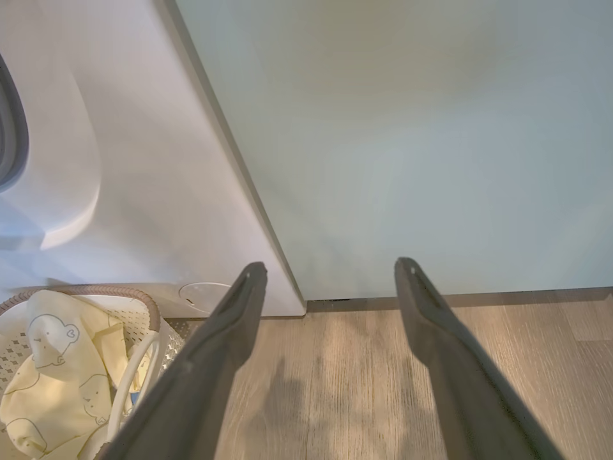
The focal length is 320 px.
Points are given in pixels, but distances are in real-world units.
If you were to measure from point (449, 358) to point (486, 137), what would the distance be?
19.6 centimetres

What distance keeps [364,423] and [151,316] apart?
0.984ft

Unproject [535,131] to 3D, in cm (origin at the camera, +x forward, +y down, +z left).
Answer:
(20.2, -6.9, -16.1)

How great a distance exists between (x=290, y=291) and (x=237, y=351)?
1.111 ft

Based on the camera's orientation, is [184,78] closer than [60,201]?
Yes

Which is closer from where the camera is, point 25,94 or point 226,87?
point 226,87

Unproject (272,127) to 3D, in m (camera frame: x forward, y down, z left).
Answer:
(0.219, -0.071, 0.022)

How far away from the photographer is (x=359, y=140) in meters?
0.221

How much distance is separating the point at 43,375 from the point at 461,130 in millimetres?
620

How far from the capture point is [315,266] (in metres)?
0.357

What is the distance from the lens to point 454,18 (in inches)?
6.14

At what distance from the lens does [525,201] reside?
0.255 metres

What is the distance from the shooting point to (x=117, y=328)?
18.99 inches

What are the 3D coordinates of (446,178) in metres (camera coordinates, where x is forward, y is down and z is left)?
(0.241, -0.041, -0.114)

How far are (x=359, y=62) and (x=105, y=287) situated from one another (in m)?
0.429

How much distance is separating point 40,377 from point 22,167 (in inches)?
13.24

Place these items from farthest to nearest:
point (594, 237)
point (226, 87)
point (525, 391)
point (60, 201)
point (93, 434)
point (93, 434) → point (525, 391) → point (60, 201) → point (594, 237) → point (226, 87)

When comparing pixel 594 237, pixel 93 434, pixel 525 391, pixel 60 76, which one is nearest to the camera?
pixel 60 76

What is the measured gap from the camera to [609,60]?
0.528 feet

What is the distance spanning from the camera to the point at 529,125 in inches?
7.84

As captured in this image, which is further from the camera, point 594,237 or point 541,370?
point 541,370

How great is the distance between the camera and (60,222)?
35.7 centimetres

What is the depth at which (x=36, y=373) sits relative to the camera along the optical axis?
1.527 ft
